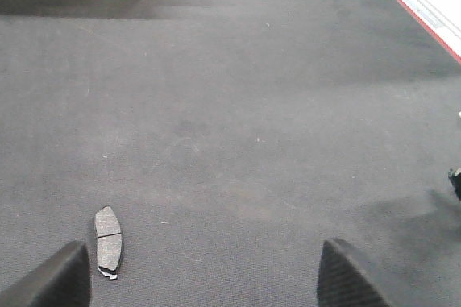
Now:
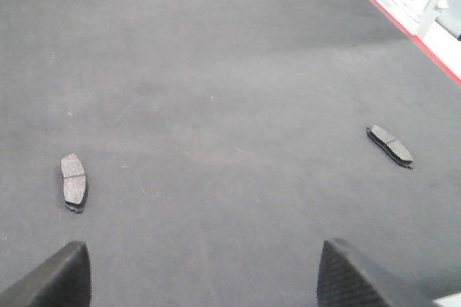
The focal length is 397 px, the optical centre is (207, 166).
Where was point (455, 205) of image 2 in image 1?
out of view
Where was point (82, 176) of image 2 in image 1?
[118, 234]
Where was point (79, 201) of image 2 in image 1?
[114, 267]
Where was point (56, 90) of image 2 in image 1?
[90, 128]
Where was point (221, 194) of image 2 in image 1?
[270, 261]
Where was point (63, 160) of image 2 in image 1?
[97, 215]
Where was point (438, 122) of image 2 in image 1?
out of view
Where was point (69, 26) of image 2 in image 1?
[106, 53]
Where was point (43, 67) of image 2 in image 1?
[77, 100]
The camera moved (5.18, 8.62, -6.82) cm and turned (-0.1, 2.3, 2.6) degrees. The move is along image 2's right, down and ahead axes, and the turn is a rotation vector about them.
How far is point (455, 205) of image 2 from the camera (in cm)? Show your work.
Same point in image 1: out of view, so can't triangulate
Estimated depth ≈ 69.1 cm
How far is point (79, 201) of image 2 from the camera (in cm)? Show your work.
Same point in image 1: (114, 267)
Lens distortion: small
With the camera's turn undone = (114, 267) rotated by (0.1, -2.3, -2.6) degrees = (102, 272)
Parallax in y = 272 - 201 = 71 px
Pixels from centre = 272 - 166 = 106 px
Depth = (focal length × move down - pixels from centre × move ahead) / parallax = (397 × 8.62 - 106 × (-6.82)) / 71 = (3422.14 - (-722.92)) / 71 = 4145.06 / 71 = 58.4 cm
